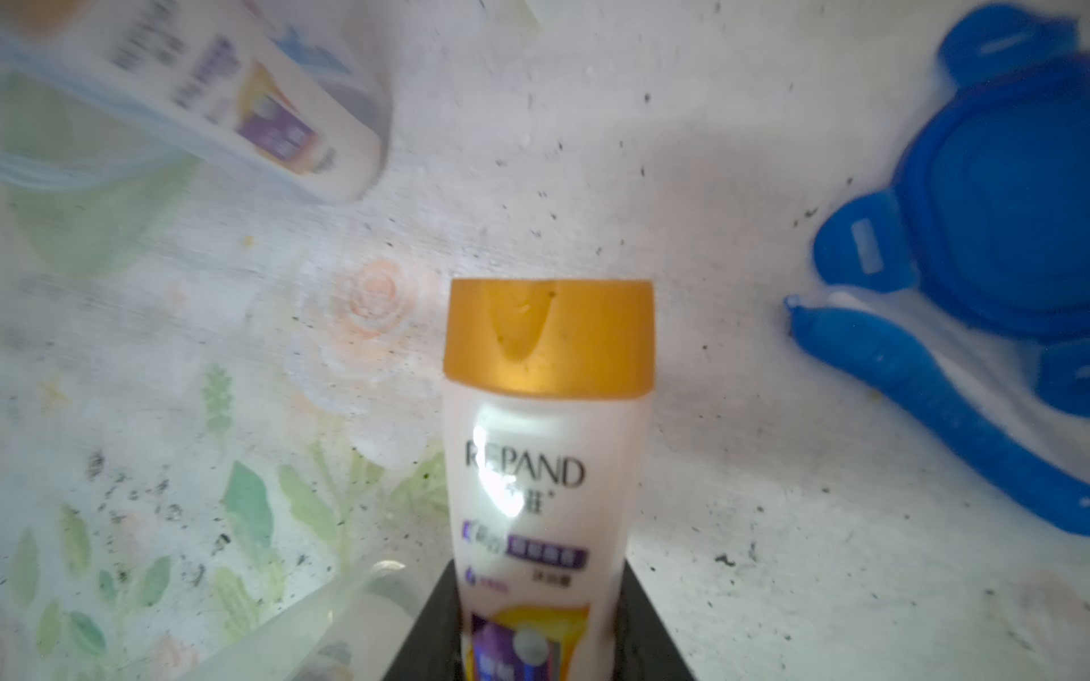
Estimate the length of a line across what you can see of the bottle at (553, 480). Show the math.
Physical size ≈ 3.8 cm
Edges: (446, 479), (633, 481)
Size in the image = sqrt((633 - 446)^2 + (481 - 479)^2) = 187 px
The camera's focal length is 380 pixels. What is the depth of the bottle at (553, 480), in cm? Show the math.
Distance from the camera = focal length * physical size / size in the image = 380 * 3.8 / 187 = 7.7 cm
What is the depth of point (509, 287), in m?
0.074
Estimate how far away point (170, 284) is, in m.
0.224
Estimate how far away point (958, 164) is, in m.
0.129
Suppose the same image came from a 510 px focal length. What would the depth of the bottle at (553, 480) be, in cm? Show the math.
Distance from the camera = focal length * physical size / size in the image = 510 * 3.8 / 187 = 10.4 cm
